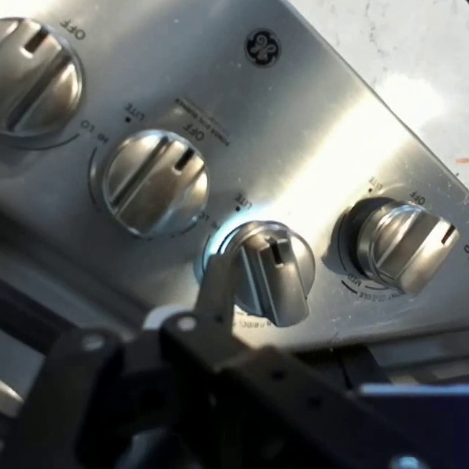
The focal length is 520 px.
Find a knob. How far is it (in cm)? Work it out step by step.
Location: (15, 66)
Opposite edges: (16, 18), (16, 137)
Size in the image = 137 - 18 = 119 px
Real size: about 4.1 cm
Distance = focal length * real size / size in the image = 520 * 4.1 / 119 = 17.9 cm
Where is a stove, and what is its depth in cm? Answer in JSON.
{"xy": [129, 130], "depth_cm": 22.3}
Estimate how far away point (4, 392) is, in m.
0.267
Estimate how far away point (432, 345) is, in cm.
30.6
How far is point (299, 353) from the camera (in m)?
0.274
